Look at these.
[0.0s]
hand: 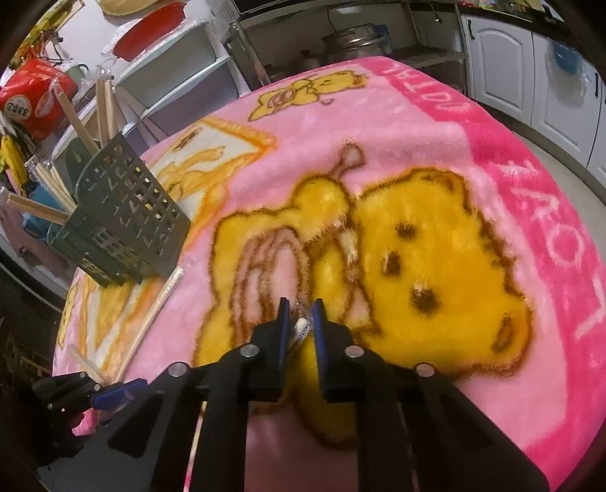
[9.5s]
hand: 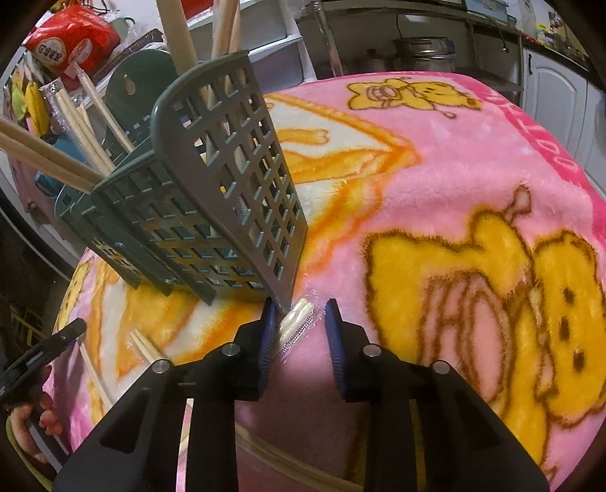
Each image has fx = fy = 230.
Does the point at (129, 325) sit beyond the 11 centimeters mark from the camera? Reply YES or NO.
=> YES
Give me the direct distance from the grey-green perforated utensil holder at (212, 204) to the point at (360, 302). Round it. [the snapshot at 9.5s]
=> 9 centimeters
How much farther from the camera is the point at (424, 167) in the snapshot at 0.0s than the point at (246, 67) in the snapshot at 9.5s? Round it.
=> 7 centimeters
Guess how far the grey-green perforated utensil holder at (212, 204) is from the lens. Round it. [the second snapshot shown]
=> 7 centimeters
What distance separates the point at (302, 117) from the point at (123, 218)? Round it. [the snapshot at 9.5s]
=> 28 centimeters
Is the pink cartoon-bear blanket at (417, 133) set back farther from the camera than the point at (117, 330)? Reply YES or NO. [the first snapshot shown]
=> NO
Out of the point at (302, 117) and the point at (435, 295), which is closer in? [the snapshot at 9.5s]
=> The point at (435, 295)
